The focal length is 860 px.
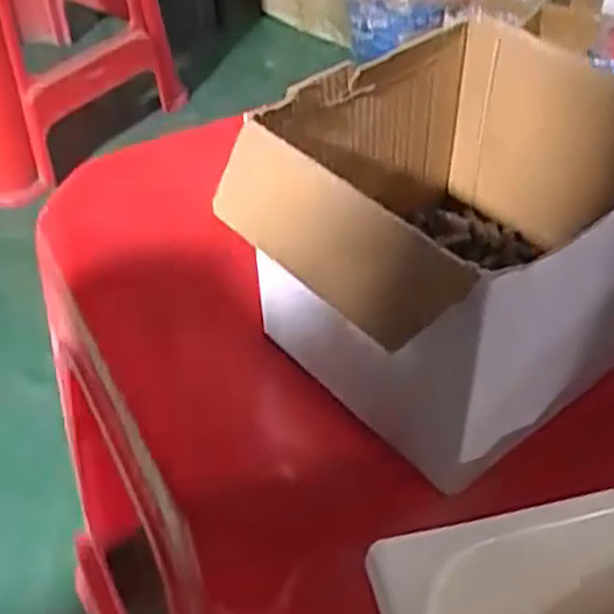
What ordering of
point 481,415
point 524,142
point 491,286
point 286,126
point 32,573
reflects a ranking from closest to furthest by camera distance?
point 491,286 < point 481,415 < point 286,126 < point 524,142 < point 32,573

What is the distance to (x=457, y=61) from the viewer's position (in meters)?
0.375

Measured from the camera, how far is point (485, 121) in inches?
15.76

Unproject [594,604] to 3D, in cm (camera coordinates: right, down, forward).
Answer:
(9.6, 9.9, 28.9)

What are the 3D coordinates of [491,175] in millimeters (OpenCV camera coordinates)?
(92, -66, 427)

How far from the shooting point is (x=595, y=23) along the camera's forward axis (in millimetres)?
1229

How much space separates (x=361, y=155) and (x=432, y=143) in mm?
41

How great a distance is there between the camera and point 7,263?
1.028 meters

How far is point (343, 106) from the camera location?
1.177ft

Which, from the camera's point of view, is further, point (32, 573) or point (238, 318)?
point (32, 573)

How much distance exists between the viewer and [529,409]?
0.340 metres

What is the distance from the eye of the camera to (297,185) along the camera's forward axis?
1.007 feet

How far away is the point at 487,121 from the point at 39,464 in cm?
67.8

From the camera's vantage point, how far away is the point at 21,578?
2.731 ft

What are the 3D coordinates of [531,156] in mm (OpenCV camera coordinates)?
(110, -74, 418)

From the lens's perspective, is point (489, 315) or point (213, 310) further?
point (213, 310)

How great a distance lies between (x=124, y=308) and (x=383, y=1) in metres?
0.944

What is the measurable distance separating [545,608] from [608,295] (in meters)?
0.117

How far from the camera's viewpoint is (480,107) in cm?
39.7

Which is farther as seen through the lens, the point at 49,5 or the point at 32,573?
the point at 49,5

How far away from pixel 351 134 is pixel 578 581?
0.200 metres

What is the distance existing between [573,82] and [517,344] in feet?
0.488

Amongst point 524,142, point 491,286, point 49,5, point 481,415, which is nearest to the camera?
point 491,286
